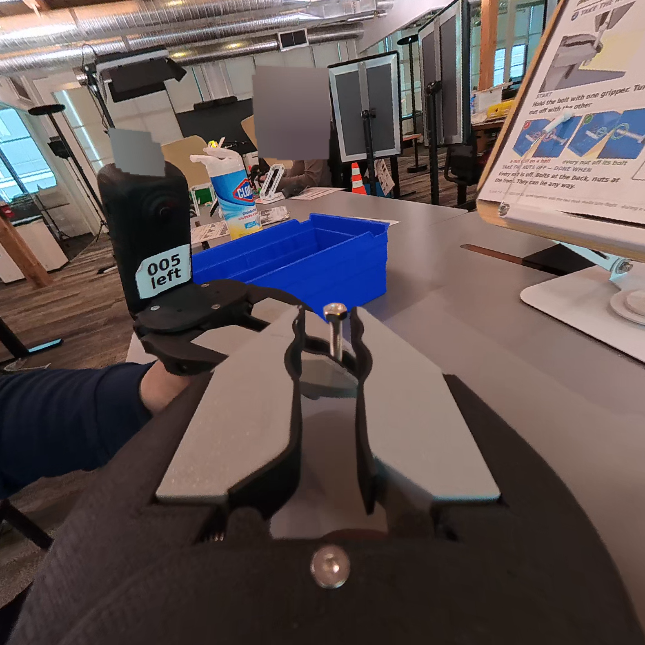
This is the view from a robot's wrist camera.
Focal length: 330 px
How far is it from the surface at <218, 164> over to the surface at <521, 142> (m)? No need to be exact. 0.60
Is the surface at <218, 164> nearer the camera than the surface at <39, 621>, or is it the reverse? surface at <39, 621>
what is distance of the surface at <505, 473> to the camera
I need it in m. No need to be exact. 0.07
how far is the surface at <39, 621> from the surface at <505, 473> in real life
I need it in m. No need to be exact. 0.08
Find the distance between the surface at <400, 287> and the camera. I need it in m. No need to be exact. 0.51
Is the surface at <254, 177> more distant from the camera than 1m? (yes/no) Yes
